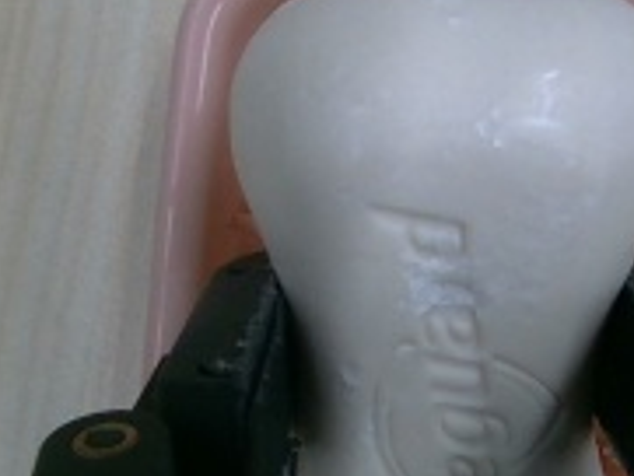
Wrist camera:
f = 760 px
Query: Between the surface at (134,274) and the white soap bar seen at (453,278), how far is it (inches)?
Result: 3.6 in
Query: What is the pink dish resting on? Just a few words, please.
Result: A pale, wood-like surface
Query: The pink soap dish seen at (194,68) vs the white soap bar seen at (453,278), which is nearer the lens?
Result: the white soap bar
Query: Find the distance between the surface at (253,92) and the camera. (in inches)
Result: 3.3 in
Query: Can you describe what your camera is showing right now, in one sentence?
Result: A white bar with raised lettering, which looks like soap, is between my black gripper fingers, with a pink dish beneath it on a pale surface.
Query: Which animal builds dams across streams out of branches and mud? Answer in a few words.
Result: The beaver
Query: What's the difference between how far the surface at (1,197) is and how far the surface at (366,232) is from the camera (inches)?
Result: 3.2 in
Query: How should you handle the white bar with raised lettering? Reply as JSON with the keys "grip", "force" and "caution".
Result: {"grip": "hold it by both sides at its narrow middle", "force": "gentle but firm", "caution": "it may be slippery, especially if wet"}
